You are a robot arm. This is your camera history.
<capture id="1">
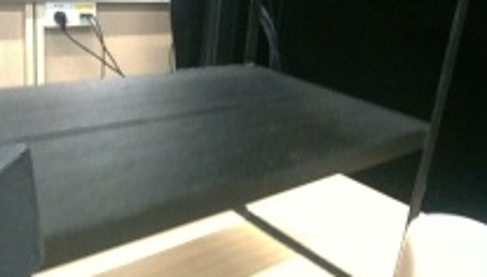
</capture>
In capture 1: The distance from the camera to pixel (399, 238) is 56.1 cm.
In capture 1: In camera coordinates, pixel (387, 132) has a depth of 35.1 cm.
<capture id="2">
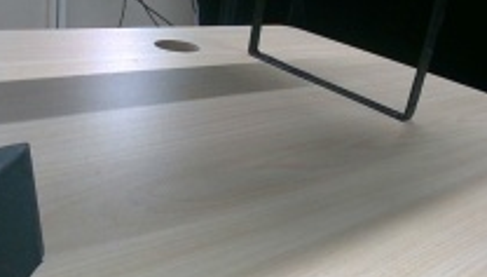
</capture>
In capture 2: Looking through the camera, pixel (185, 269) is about 21.8 cm away.
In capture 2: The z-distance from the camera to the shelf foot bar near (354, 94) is 49.7 cm.
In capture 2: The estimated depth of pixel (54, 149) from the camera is 29.9 cm.
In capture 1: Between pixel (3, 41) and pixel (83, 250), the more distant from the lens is pixel (3, 41).
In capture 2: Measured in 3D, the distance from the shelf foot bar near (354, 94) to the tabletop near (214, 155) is 22.0 cm.
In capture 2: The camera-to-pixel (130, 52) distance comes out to 52.3 cm.
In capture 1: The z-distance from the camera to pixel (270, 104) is 38.0 cm.
